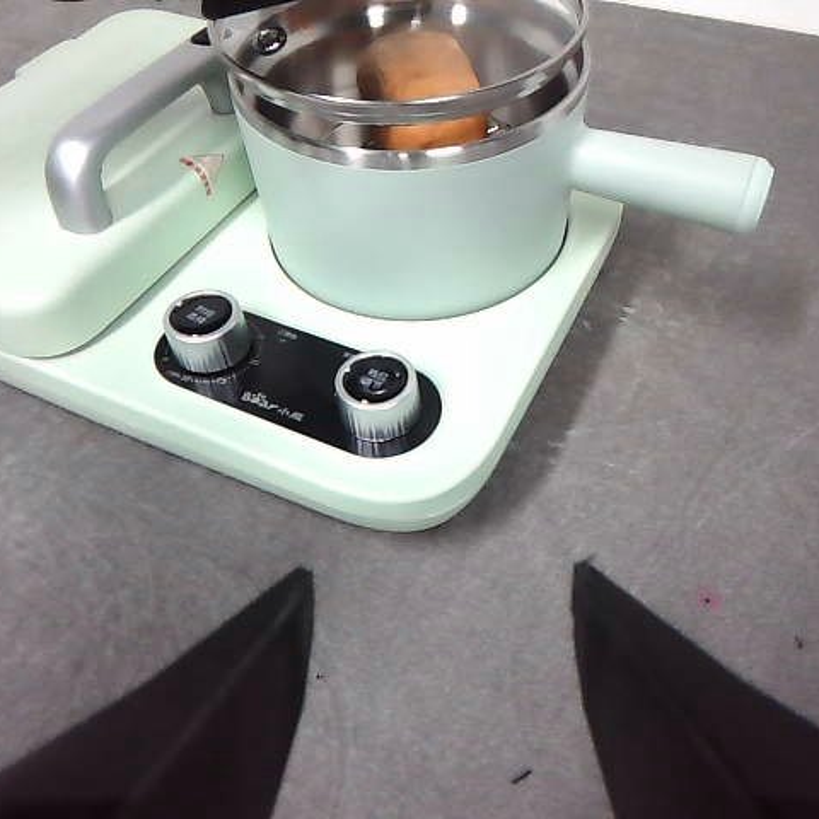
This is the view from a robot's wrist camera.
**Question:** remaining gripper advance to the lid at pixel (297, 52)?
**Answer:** Approx. 282 mm.

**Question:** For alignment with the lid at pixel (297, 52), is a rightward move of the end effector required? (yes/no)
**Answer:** no

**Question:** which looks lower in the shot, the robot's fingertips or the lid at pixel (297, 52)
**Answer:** In the shot, the robot's fingertips appear lower than the lid at pixel (297, 52).

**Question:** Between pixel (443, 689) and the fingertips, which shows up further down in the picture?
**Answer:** Pixel (443, 689) is further down in the picture.

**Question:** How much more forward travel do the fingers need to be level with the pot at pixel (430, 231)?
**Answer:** Around 217 mm to go.

